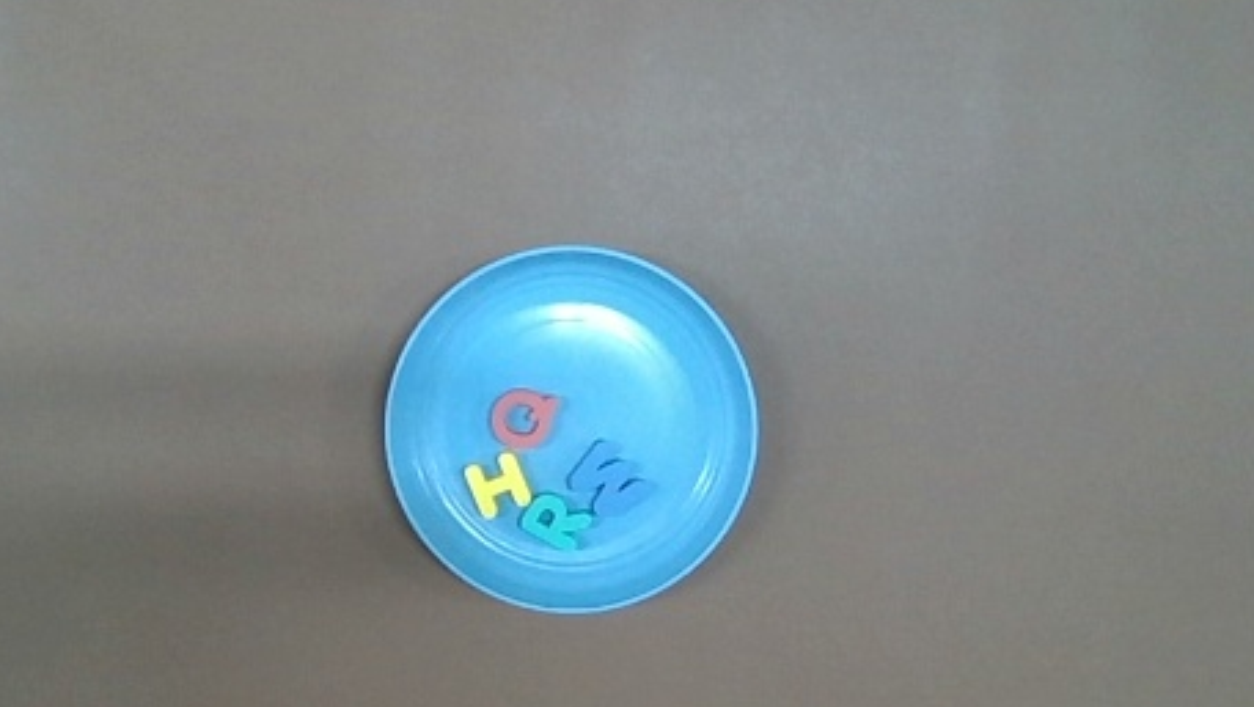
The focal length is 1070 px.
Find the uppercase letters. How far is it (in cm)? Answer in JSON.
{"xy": [609, 480], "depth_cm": 58.4}
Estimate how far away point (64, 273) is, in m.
0.58
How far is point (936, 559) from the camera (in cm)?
59.0
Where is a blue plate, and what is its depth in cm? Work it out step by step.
Position in the image: (460, 342)
Edges: (386, 430), (757, 430)
Size in the image = 757 - 386 = 371 px
Real size ≈ 19.8 cm
Depth = focal length * real size / size in the image = 1070 * 19.8 / 371 = 57.1 cm
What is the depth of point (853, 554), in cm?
59.1
